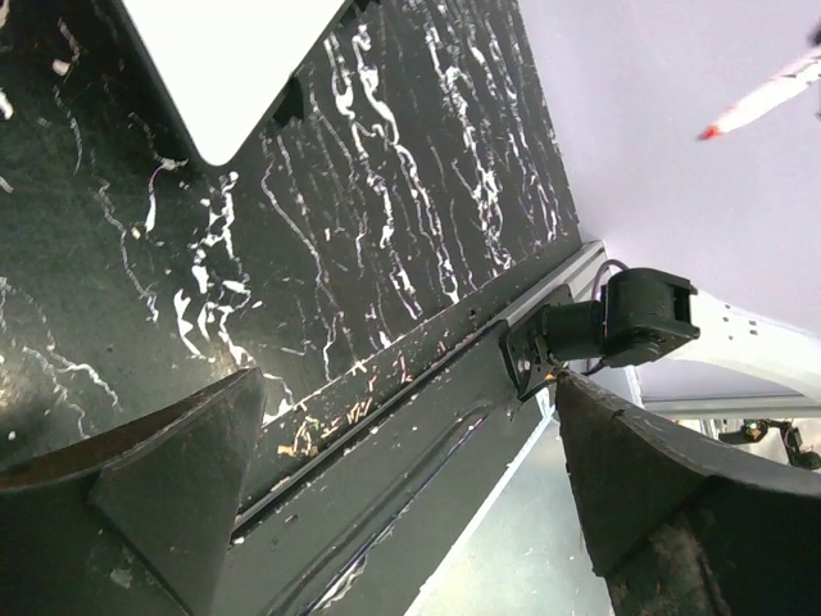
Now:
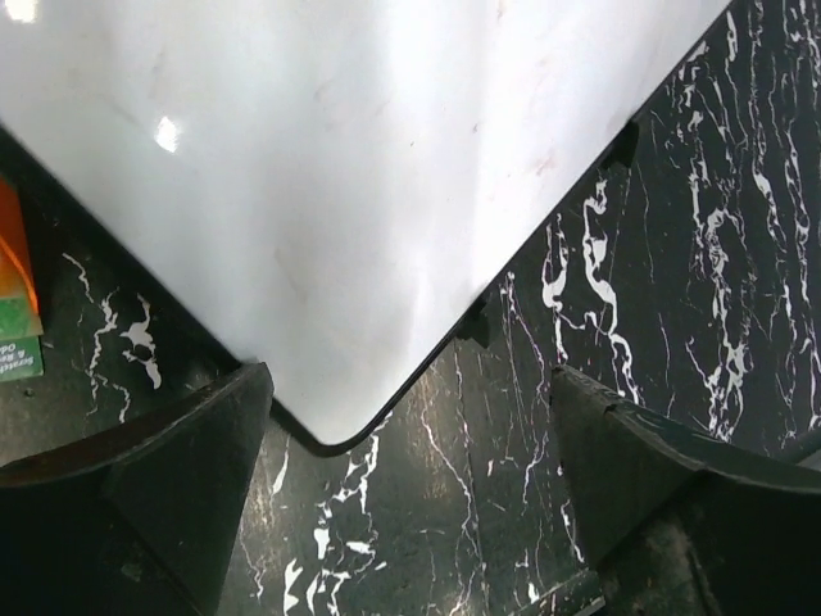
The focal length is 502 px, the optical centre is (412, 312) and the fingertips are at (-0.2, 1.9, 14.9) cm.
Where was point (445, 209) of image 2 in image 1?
out of view
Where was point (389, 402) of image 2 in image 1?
[236, 156]
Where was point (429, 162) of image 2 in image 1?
out of view
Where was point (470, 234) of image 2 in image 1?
out of view
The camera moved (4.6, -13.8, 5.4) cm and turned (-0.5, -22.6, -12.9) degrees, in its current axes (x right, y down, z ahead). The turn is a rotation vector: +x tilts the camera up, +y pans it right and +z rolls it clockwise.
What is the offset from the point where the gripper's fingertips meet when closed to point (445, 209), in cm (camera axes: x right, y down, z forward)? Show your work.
In image 1: out of view, so can't triangulate
Depth by eye ≈ 18.7 cm
Right of the camera = (x - centre x) · depth / focal length = (445 - 412) · 18.7 / 502 = 1.2 cm
Down from the camera = (y - centre y) · depth / focal length = (209 - 312) · 18.7 / 502 = -3.8 cm
From the fingertips = (right, down, depth) - fingertips = (1.2, -3.8, 18.7) - (-0.2, 1.9, 14.9) = (1.4, -5.7, 3.8) cm
Is that point where the fingertips would close? no
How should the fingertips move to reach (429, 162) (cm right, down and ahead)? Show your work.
In image 1: out of view, so can't triangulate
Depth by eye ≈ 16.7 cm
Right of the camera = (x - centre x) · depth / focal length = (429 - 412) · 16.7 / 502 = 0.6 cm
Down from the camera = (y - centre y) · depth / focal length = (162 - 312) · 16.7 / 502 = -5.0 cm
From the fingertips = (right, down, depth) - fingertips = (0.6, -5.0, 16.7) - (-0.2, 1.9, 14.9) = (0.8, -6.9, 1.8) cm
Is that point where the fingertips would close? no
